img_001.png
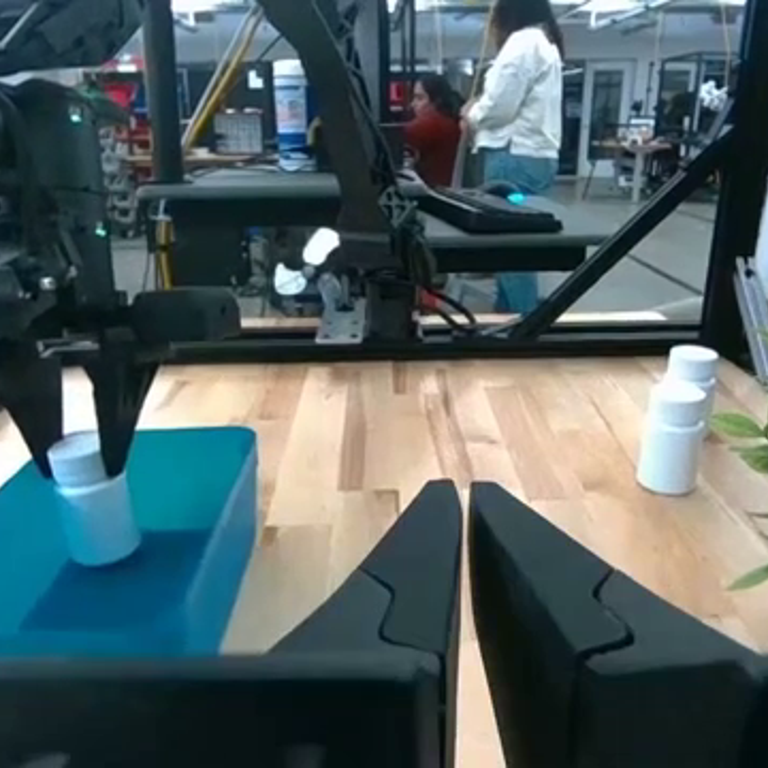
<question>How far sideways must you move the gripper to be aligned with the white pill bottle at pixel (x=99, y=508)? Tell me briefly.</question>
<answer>Roughly 7.2 inches to the left.</answer>
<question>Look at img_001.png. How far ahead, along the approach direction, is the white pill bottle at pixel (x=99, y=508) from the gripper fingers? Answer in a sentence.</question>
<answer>I'd say 9.7 inches.</answer>
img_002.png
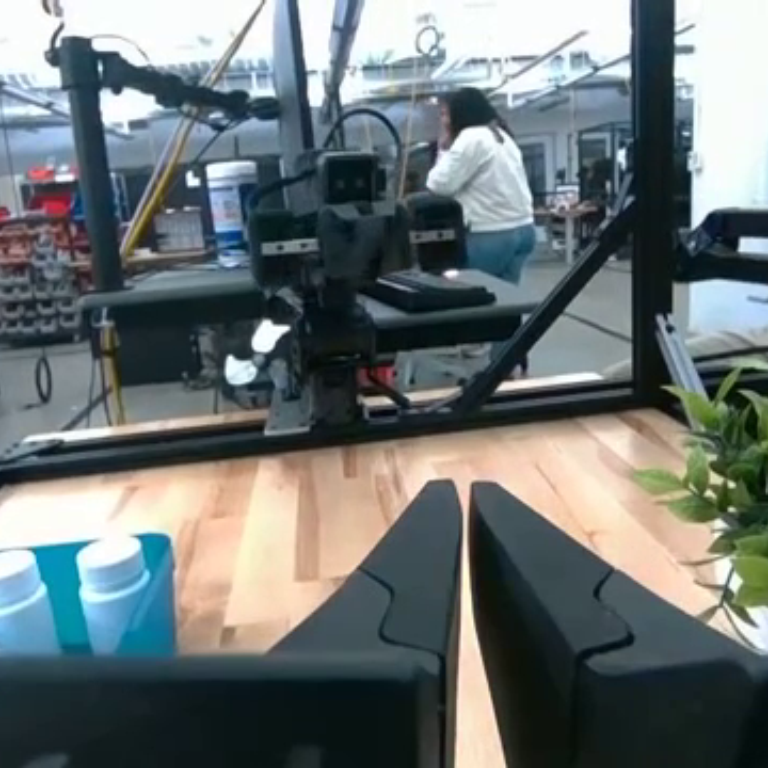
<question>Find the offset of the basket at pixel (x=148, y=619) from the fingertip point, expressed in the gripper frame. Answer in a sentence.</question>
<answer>The fingertips need to go 6.1 inches to the left, 8.0 inches down and 9.0 inches forward.</answer>
